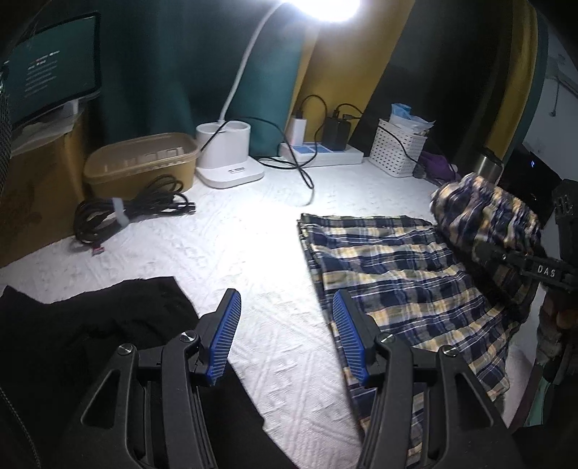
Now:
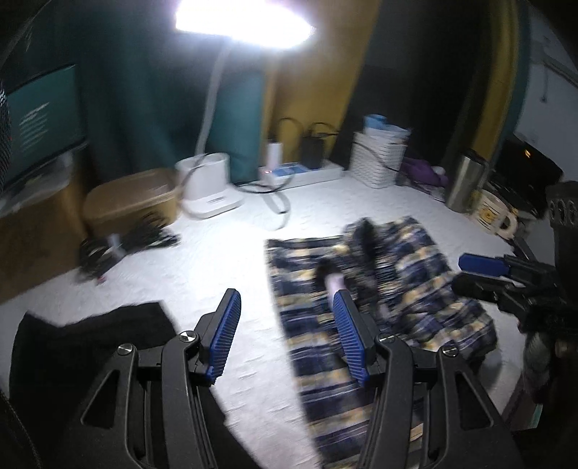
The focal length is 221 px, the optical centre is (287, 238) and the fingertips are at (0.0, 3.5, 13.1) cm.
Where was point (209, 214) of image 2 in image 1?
[228, 183]
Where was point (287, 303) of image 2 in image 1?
[331, 281]
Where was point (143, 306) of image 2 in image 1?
[152, 281]
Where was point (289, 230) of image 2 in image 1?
[317, 207]
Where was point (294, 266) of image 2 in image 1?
[332, 244]
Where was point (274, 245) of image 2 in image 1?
[309, 220]
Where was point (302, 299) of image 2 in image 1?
[351, 277]
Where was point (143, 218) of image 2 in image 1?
[155, 181]
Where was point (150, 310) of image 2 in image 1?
[160, 287]
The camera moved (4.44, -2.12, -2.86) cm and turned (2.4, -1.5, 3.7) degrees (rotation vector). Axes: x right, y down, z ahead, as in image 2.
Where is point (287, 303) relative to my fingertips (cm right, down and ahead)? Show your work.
In image 1: (331, 281)
Lens distortion: small
Corrected for the turn = (331, 281) rotated by (-2.4, 1.5, -3.7) degrees = (340, 288)
Disparity in x = 340 − 287 = 53 px
Pixels from centre = 340 − 287 = 53 px
Depth = (focal length × move right − pixels from centre × move ahead) ÷ disparity = (221 × 4.44 − 53 × (-2.86)) ÷ 53 = (981.24 − (-151.58)) ÷ 53 = 1132.82 ÷ 53 = 21.4 cm
Right of the camera ≈ 0.0 cm
Down from the camera ≈ 6.5 cm
From the fingertips = (right, down, depth) − fingertips = (0.0, 6.5, 21.4) − (0.0, 3.5, 13.1) = (0.0, 3.0, 8.3) cm
Is that point where the fingertips would close? no
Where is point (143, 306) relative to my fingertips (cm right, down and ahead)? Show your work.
In image 1: (152, 281)
Lens distortion: too large to triangulate
Estimated depth ≈ 18.9 cm
Right of the camera ≈ -15.1 cm
Down from the camera ≈ 7.2 cm
From the fingertips = (right, down, depth) − fingertips = (-15.1, 7.2, 18.9) − (0.0, 3.5, 13.1) = (-15.1, 3.7, 5.8) cm
Is that point where the fingertips would close? no
